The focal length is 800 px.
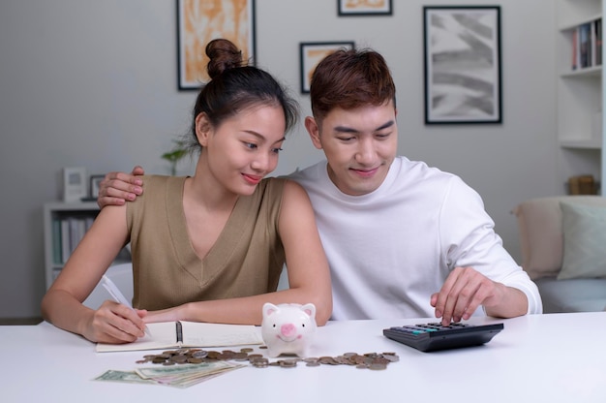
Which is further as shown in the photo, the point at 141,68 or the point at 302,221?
the point at 141,68

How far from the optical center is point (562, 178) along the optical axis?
200 inches

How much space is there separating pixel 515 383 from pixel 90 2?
173 inches

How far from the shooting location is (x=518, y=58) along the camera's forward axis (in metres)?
5.04

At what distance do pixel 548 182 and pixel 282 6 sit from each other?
2.03 m

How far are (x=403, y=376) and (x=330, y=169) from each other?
0.91 m

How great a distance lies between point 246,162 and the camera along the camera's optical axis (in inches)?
69.0

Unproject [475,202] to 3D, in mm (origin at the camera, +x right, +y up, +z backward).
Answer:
(429, -4, -1983)

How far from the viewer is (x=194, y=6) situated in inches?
194

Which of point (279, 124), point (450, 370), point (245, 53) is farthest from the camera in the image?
point (245, 53)

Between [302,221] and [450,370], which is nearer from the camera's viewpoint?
[450,370]

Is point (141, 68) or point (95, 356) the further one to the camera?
point (141, 68)

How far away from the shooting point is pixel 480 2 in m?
4.98

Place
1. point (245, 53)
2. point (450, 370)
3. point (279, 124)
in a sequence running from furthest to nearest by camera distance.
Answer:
1. point (245, 53)
2. point (279, 124)
3. point (450, 370)

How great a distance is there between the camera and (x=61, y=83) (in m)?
5.00

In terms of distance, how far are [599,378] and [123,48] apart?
4.28 meters

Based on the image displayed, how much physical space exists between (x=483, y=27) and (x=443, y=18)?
0.26 metres

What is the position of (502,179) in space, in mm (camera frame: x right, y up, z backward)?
(1275, 139, -5094)

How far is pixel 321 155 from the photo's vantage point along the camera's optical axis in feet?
16.6

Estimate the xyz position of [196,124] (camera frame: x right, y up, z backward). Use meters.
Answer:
(-0.26, 0.18, -1.91)

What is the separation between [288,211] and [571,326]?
68cm

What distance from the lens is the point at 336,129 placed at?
1830 mm

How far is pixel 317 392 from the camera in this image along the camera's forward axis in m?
1.12
